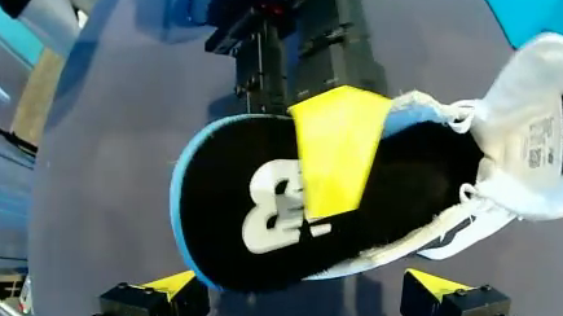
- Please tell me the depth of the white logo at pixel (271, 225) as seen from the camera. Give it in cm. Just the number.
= 8.2
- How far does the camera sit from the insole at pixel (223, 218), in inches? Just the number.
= 2.8
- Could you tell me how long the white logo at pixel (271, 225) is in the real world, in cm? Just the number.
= 2.7
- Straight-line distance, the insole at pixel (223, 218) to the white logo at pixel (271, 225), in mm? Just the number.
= 16
